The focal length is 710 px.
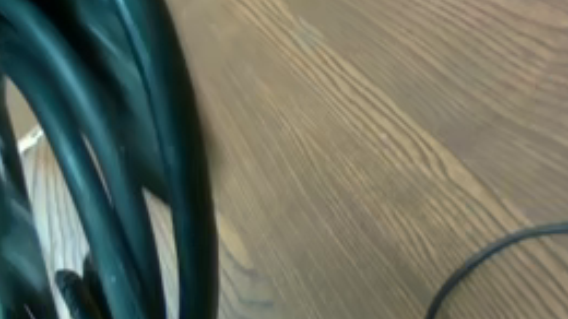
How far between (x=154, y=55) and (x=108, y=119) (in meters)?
0.01

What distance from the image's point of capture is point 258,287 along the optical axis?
534mm

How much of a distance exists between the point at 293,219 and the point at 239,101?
185 mm

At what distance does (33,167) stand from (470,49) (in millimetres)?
569

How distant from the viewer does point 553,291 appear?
1.356ft

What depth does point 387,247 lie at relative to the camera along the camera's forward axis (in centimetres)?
49.5

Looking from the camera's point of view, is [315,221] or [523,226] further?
[315,221]

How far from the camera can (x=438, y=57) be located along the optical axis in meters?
0.59

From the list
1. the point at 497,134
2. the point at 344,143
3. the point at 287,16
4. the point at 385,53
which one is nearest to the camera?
the point at 497,134

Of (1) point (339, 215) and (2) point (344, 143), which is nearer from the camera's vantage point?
(1) point (339, 215)

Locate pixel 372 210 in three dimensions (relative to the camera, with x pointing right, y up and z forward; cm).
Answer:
(6.2, -3.8, 52.4)

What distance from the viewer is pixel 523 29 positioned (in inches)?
21.87

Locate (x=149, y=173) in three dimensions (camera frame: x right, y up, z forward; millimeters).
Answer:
(-19, -2, 97)

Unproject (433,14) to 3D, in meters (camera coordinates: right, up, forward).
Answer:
(0.120, 0.117, 0.622)

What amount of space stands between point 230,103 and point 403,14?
0.595ft

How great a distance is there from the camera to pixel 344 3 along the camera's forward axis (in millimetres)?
710

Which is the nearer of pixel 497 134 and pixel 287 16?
pixel 497 134

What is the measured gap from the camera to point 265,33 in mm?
755

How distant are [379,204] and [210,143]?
219 millimetres

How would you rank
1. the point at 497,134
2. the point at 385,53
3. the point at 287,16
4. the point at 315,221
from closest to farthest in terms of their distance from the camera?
1. the point at 497,134
2. the point at 315,221
3. the point at 385,53
4. the point at 287,16

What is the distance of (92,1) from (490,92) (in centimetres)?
46.9

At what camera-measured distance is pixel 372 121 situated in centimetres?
58.3

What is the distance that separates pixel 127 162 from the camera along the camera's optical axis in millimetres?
96
